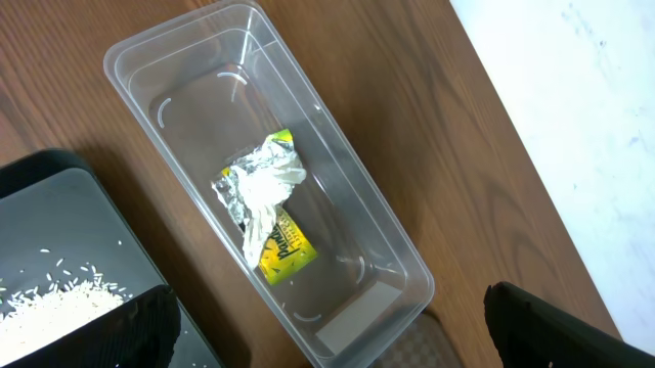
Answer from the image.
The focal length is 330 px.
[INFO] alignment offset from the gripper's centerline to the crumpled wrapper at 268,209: left by 5.7cm, down by 8.7cm
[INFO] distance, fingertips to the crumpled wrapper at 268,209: 22.6cm
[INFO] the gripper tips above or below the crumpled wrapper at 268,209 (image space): below
